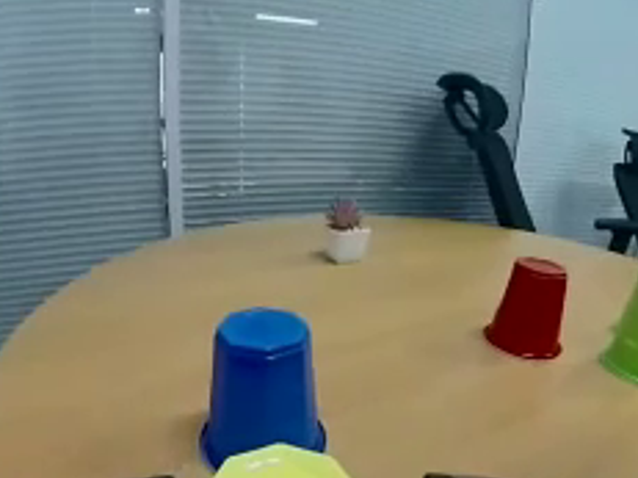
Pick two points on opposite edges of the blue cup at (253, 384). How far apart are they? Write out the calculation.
Real span ≈ 5.3 cm
Edge pixels: (210, 392), (313, 375)
Span in pixels = √((313 - 210)² + (392 - 375)²) = 104 px
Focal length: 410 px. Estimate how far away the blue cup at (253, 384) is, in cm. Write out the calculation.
Distance = focal length · real span / span in pixels = 410 · 5.3 / 104 = 20.9 cm
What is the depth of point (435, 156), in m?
1.203
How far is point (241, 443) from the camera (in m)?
0.204
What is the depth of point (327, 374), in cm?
31.3
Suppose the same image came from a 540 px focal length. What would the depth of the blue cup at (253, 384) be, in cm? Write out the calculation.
Distance = focal length · real span / span in pixels = 540 · 5.3 / 104 = 27.5 cm
